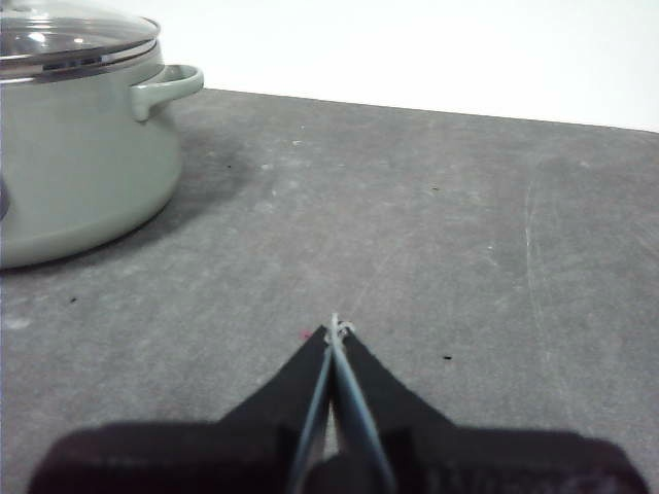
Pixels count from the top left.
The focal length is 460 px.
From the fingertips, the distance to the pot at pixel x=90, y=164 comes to twenty-five centimetres.
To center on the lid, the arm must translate left.
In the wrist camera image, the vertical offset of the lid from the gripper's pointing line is ten centimetres up.
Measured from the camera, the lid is forty-one centimetres away.
